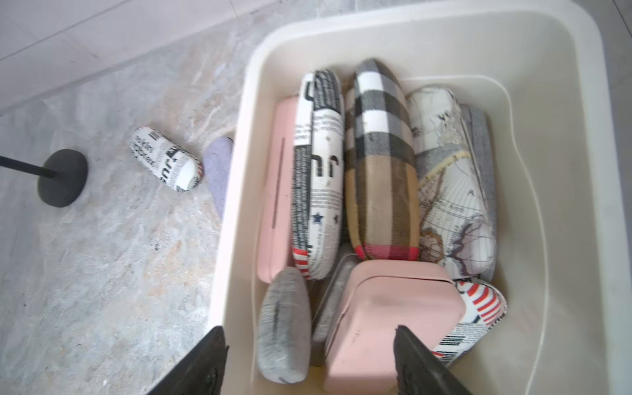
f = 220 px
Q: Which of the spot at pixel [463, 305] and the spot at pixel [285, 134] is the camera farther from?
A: the spot at pixel [285, 134]
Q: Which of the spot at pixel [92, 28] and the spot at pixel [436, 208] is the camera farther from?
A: the spot at pixel [92, 28]
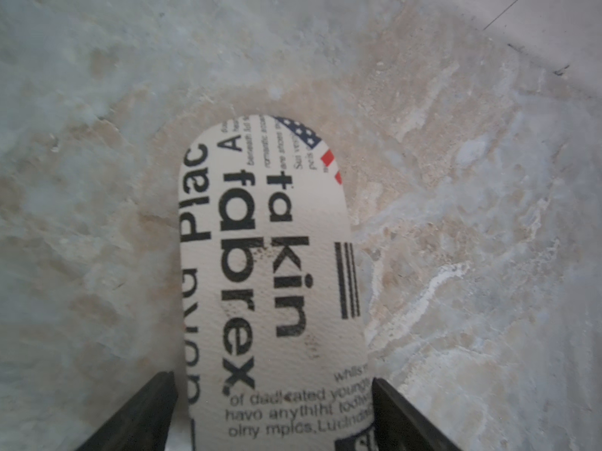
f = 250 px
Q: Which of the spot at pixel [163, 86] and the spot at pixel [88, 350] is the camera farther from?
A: the spot at pixel [163, 86]
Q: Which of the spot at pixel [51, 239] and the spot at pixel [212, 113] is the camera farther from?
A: the spot at pixel [212, 113]
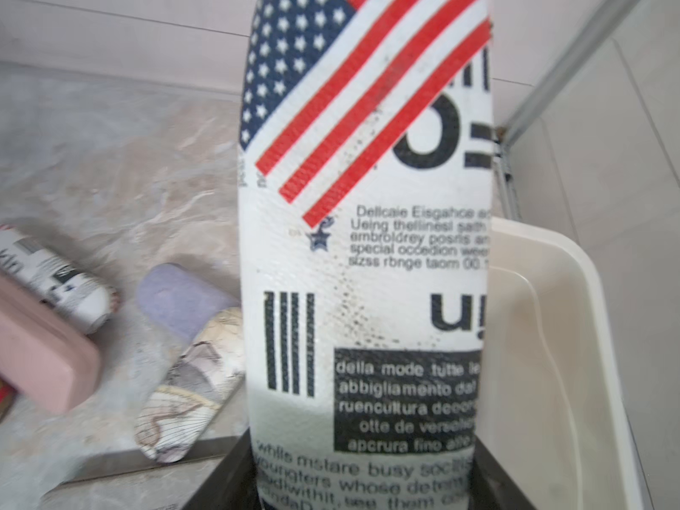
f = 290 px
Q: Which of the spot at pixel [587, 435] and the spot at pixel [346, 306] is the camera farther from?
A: the spot at pixel [587, 435]
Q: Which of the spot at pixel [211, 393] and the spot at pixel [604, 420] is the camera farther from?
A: the spot at pixel [211, 393]
